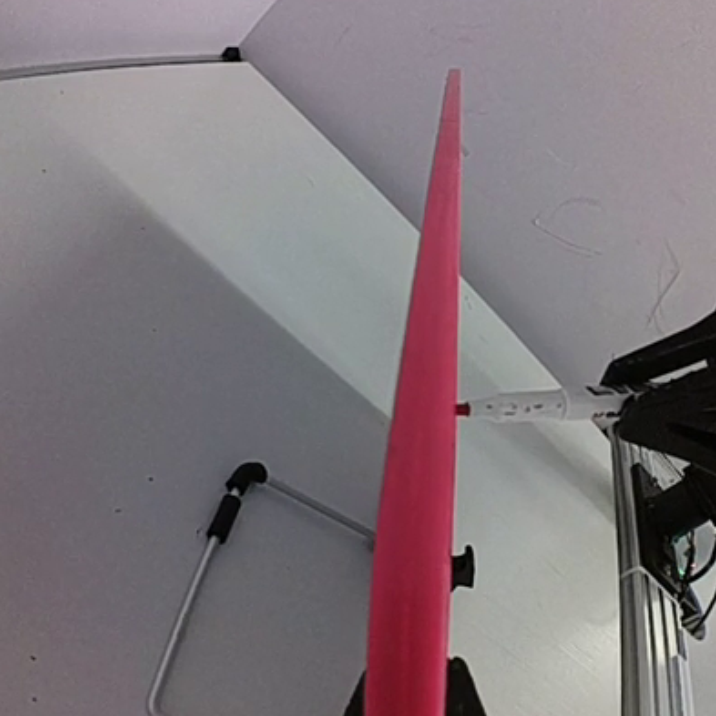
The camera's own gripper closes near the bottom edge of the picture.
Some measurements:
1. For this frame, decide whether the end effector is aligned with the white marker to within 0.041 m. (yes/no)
no
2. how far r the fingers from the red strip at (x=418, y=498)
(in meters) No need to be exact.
0.05 m
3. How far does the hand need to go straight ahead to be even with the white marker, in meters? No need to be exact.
0.10 m
